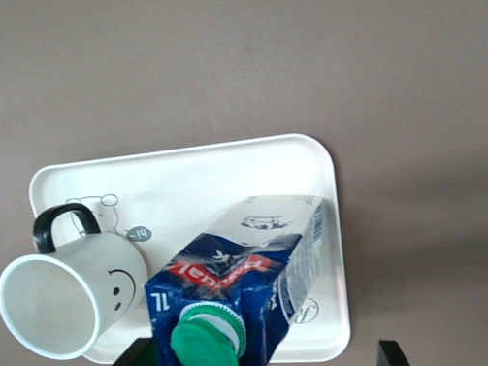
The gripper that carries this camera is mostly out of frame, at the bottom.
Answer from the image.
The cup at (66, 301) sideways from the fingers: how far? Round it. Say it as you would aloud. twenty centimetres left
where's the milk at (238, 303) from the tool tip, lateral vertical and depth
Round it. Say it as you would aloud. one centimetre left, then two centimetres up, then zero centimetres forward
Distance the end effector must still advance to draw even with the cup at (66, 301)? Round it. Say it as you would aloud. eighteen centimetres
